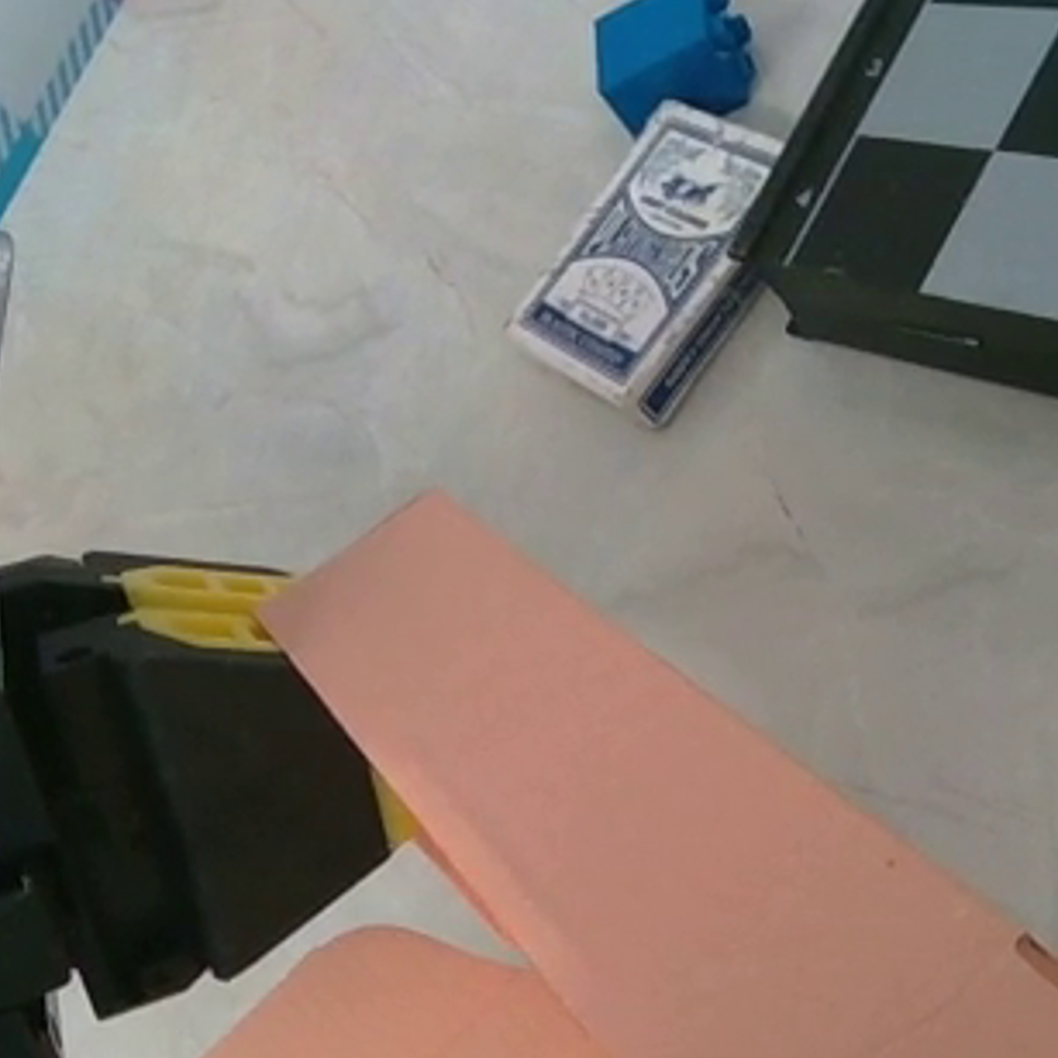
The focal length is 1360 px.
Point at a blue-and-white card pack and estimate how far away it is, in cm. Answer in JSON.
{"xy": [653, 308], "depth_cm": 40.1}
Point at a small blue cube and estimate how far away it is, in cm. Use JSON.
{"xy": [666, 39], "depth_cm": 41.6}
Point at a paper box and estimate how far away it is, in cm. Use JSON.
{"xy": [773, 914], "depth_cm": 15.6}
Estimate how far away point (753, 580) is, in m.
0.375
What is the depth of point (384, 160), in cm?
53.2
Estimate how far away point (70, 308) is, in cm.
62.9
